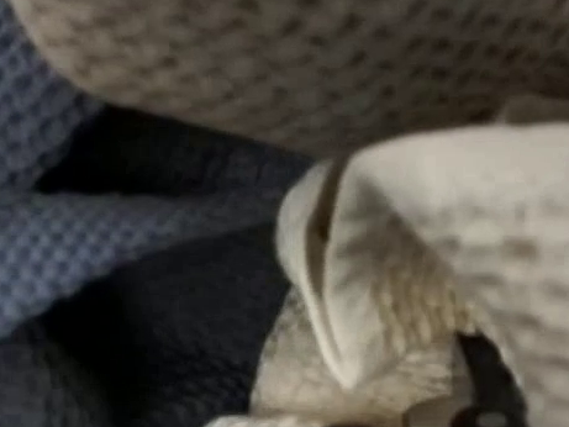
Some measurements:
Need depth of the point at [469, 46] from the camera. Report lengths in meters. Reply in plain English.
It's 0.110 m away.
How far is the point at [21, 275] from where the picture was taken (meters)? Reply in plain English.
0.138 m.
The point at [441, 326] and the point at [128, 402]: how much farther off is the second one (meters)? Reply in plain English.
Roughly 0.035 m farther from the camera.
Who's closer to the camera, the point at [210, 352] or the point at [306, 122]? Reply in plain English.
The nearer one is the point at [306, 122].
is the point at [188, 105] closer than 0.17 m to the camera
Yes
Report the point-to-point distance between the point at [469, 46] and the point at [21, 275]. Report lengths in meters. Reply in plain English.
About 0.074 m.
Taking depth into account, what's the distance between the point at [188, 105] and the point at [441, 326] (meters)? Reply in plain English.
Approximately 0.068 m.
